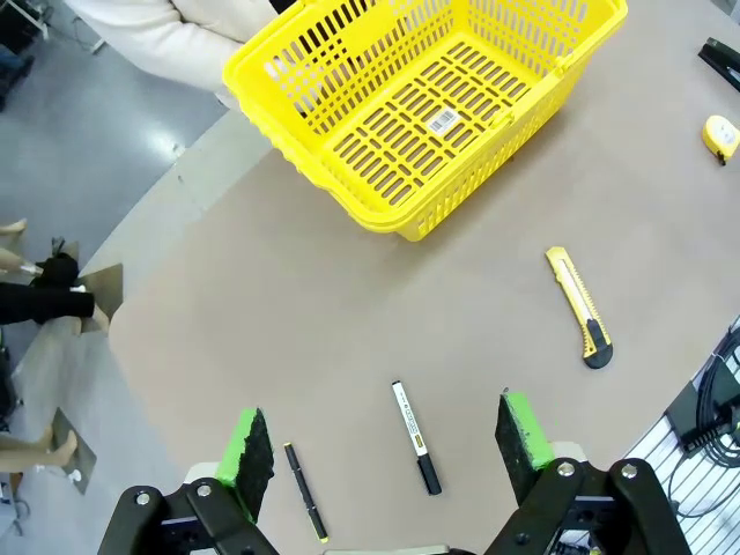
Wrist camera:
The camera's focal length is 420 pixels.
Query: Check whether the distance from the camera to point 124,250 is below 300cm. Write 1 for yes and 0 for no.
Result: 1
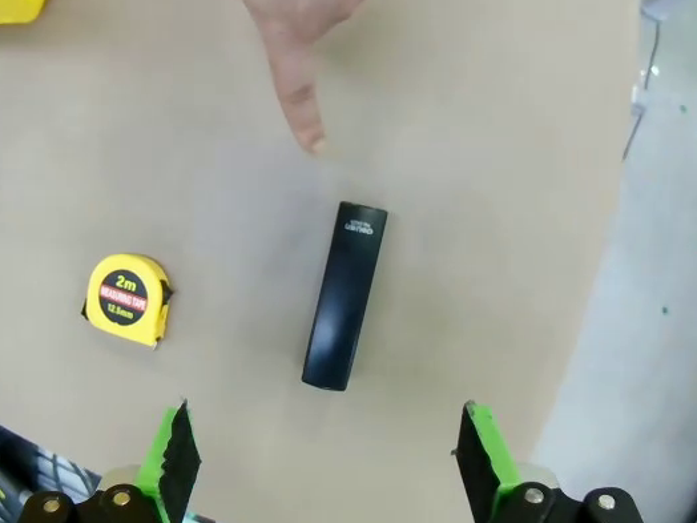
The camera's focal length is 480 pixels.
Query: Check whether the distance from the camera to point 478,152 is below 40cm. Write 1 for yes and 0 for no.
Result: 1
